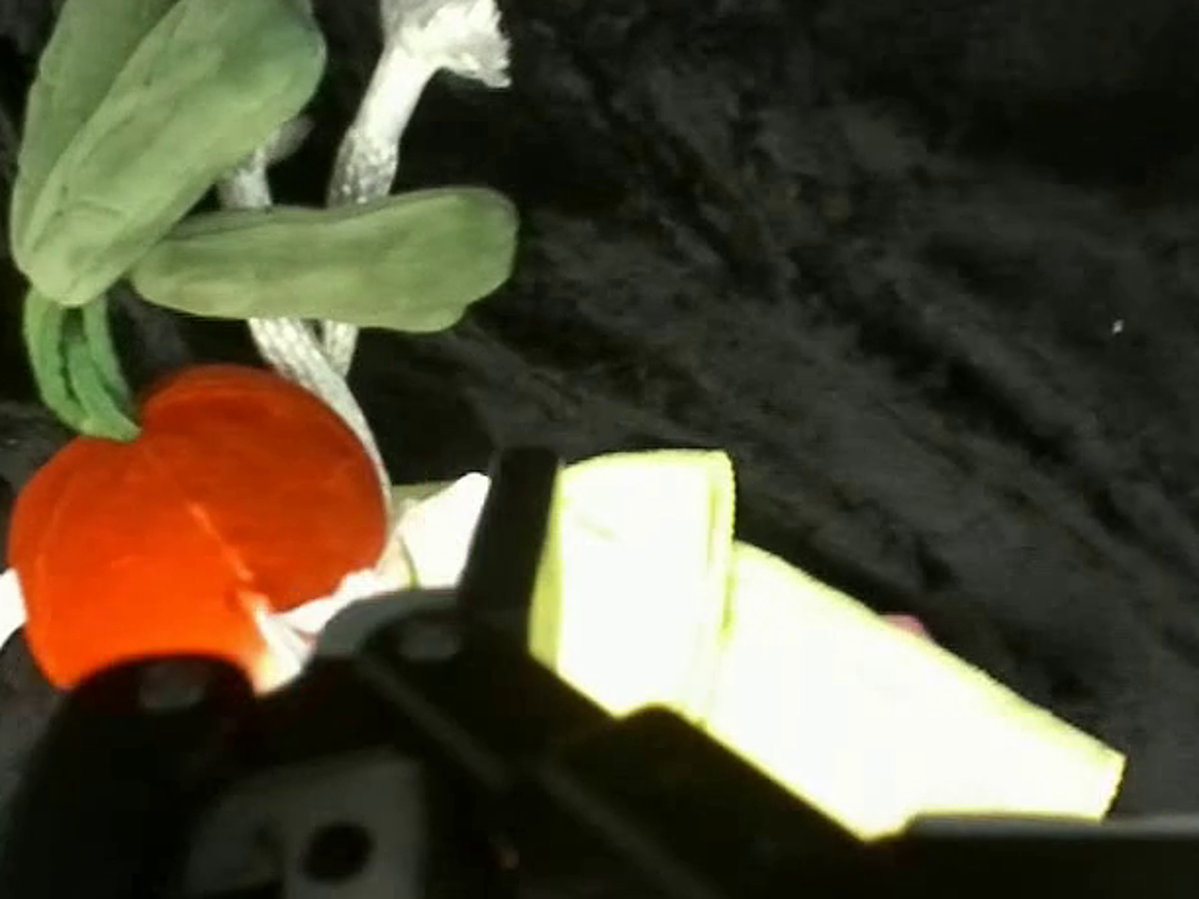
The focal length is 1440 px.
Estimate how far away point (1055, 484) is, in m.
0.336
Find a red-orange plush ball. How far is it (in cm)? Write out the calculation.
Location: (210, 521)
Endpoints: (129, 442), (262, 650)
Size in the image = sqrt((262 - 129)**2 + (650 - 442)**2) = 247 px
Physical size ~ 5.1 cm
Depth = focal length * physical size / size in the image = 1440 * 5.1 / 247 = 29.7 cm
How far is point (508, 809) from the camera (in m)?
0.094
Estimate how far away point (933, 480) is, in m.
0.342
